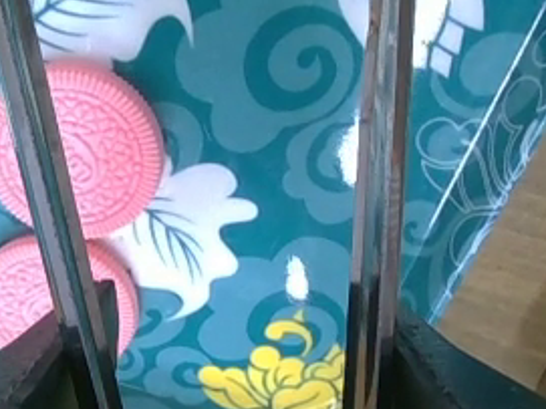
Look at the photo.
I need the actual distance from the spot at pixel (254, 41) to the spot at pixel (3, 168), not the on-screen one. Measure in centimetres.
Answer:
6.8
Q: distance between the spot at pixel (158, 373) and the spot at pixel (224, 5)? Measure in centimetres.
Answer:
10.6
From the spot at pixel (79, 353), how far is the spot at pixel (79, 285)? Measure in centimetres.
Answer:
1.1
Range to the spot at pixel (79, 285)? Measure in centimetres.
Answer:
10.3
Which has the larger distance to the camera, the spot at pixel (158, 373) or the spot at pixel (3, 168)?
Answer:
spot at pixel (158, 373)
What's the camera depth reading for the spot at pixel (254, 41)? Measure in centimetres.
Answer:
18.5
Compared with the spot at pixel (224, 5), is the spot at pixel (79, 353) closer to the camera? Write 1 for yes and 0 for no.
Answer:
1
